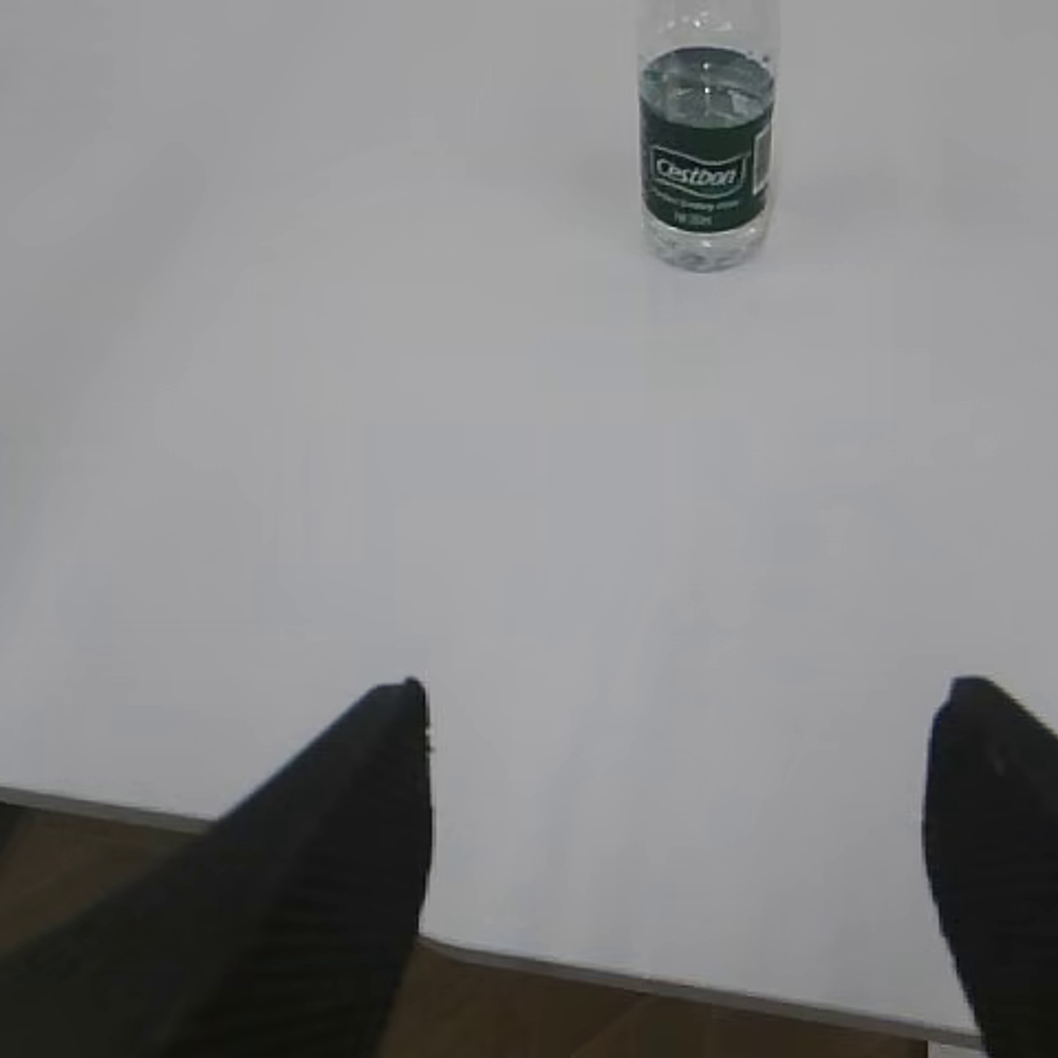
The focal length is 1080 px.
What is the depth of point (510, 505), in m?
0.424
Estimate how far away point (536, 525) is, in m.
0.418
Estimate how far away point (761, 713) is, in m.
0.370
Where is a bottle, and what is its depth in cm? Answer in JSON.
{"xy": [706, 135], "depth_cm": 44.9}
